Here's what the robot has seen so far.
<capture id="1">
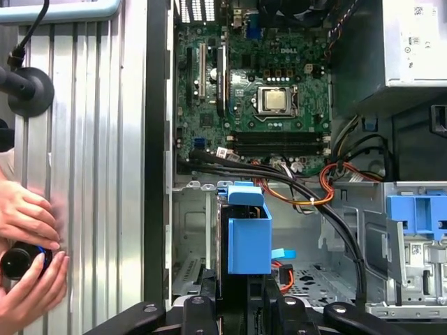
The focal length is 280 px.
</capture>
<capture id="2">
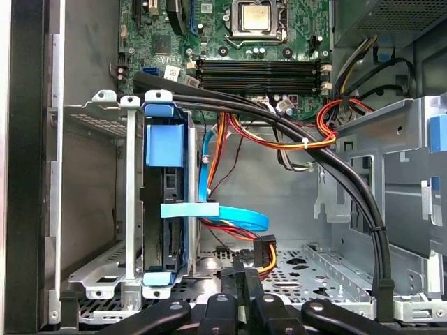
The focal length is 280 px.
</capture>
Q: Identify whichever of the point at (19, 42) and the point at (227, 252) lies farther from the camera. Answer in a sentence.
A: Comparing the point at (19, 42) with the point at (227, 252), the object at greater depth is the point at (227, 252).
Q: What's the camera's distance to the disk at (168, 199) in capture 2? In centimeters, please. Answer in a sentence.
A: Looking through the camera, the disk at (168, 199) in capture 2 is about 17.6 cm away.
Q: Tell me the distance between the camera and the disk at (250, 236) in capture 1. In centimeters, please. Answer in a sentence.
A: The scene depth at the disk at (250, 236) in capture 1 is 12.4 cm.
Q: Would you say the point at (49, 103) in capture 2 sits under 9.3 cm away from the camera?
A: nope
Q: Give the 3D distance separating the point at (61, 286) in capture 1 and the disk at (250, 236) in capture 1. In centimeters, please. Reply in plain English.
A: Straight-line distance, the point at (61, 286) in capture 1 to the disk at (250, 236) in capture 1: 43.4 cm.
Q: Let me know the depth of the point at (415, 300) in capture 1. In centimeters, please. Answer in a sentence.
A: The point at (415, 300) in capture 1 is at a depth of 28.7 cm.
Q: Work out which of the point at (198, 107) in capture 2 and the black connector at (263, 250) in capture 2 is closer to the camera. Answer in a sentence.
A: Measured from the camera, the closer of the point at (198, 107) in capture 2 and the black connector at (263, 250) in capture 2 is the black connector at (263, 250) in capture 2.
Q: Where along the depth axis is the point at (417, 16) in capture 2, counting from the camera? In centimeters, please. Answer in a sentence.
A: The camera sees the point at (417, 16) in capture 2 at a depth of 27.0 cm.
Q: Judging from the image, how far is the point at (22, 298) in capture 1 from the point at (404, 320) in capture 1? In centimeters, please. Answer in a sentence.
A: The distance from the point at (22, 298) in capture 1 to the point at (404, 320) in capture 1 is 48.1 cm.
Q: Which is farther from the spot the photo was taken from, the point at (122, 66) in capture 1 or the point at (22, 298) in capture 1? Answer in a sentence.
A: In terms of distance to the camera, between the point at (122, 66) in capture 1 and the point at (22, 298) in capture 1 the larger belongs to the point at (122, 66) in capture 1.
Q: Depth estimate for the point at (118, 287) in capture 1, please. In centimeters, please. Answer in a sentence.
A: In camera coordinates, the point at (118, 287) in capture 1 has a depth of 44.5 cm.
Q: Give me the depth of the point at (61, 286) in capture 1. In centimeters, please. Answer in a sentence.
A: The distance between the lens and the point at (61, 286) in capture 1 is 43.0 cm.
